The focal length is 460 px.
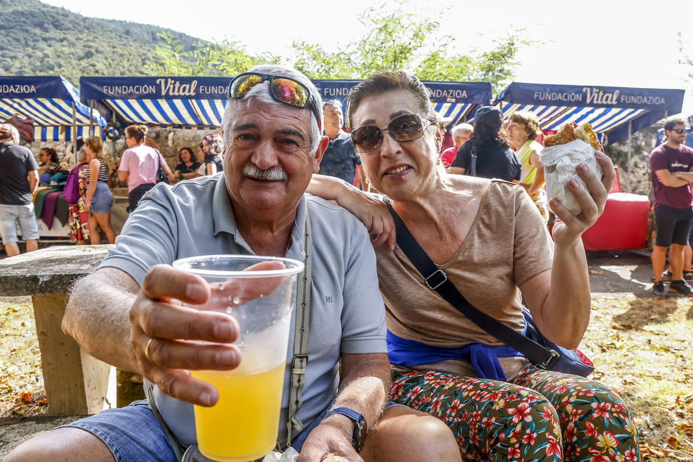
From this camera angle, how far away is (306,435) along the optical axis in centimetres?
143

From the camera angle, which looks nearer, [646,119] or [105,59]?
[646,119]

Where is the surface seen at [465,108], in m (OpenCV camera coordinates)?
(2.88, -2.95, 11.10)

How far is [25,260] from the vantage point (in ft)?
8.60

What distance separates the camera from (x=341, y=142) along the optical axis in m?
5.03

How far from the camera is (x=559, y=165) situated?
59.4 inches

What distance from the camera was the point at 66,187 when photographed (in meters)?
8.45

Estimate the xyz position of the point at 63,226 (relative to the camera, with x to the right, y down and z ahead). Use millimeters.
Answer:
(-5663, -86, 9185)

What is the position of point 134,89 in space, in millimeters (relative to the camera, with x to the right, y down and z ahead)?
(-3843, -2572, 8356)

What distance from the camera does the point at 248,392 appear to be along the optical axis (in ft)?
2.77

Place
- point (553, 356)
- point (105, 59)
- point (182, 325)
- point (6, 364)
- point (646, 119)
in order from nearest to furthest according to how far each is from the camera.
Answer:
1. point (182, 325)
2. point (553, 356)
3. point (6, 364)
4. point (646, 119)
5. point (105, 59)

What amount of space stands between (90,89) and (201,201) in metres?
8.24

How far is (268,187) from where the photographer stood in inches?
60.6

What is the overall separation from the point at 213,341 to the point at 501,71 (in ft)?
88.1

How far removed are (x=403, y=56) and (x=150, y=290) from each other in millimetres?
24874

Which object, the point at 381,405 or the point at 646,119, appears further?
the point at 646,119

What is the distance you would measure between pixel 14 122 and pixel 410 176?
13.5 metres

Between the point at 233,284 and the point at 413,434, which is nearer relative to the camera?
the point at 233,284

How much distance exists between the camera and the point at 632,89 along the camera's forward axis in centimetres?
914

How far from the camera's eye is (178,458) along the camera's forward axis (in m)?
1.33

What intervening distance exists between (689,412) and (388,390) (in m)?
2.81

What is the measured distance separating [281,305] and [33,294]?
191cm

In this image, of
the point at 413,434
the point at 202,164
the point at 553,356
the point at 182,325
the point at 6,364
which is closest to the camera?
the point at 182,325
